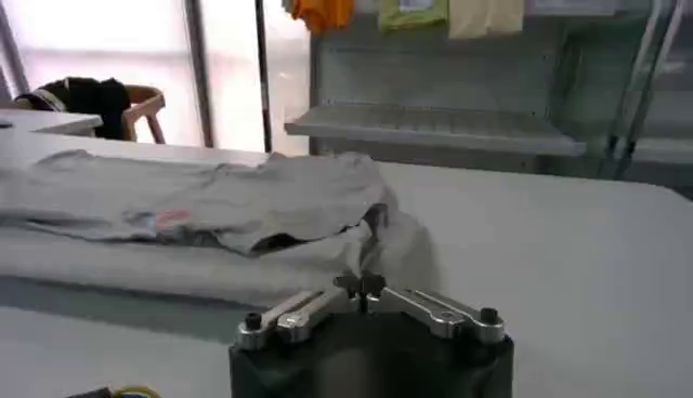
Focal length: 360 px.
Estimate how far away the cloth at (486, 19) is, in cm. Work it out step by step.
True size ≈ 18.4 cm
Edge pixels: (449, 19), (522, 19)
Size in the image = 522 - 449 = 73 px
Distance = focal length × true size / size in the image = 360 × 18.4 / 73 = 90.7 cm
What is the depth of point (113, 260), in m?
0.302
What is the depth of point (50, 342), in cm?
22.9
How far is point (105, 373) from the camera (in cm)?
20.7
